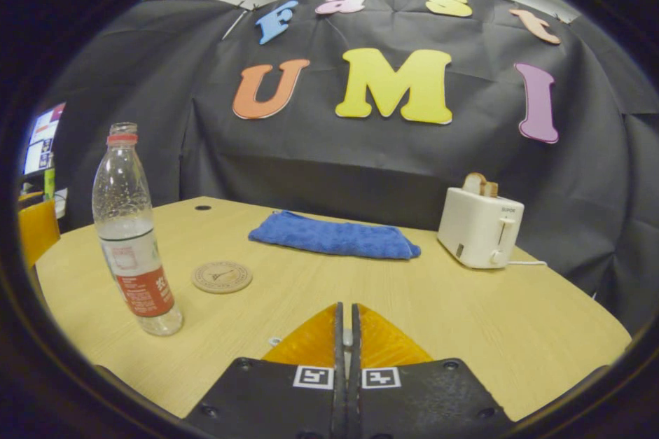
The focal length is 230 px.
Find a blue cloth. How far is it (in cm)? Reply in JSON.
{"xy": [335, 236], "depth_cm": 47.8}
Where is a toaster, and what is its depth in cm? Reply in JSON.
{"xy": [479, 225], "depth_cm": 40.2}
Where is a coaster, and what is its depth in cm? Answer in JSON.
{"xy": [222, 276], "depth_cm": 28.5}
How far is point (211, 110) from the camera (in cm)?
85.2
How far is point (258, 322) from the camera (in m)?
0.214
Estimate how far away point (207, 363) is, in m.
0.138
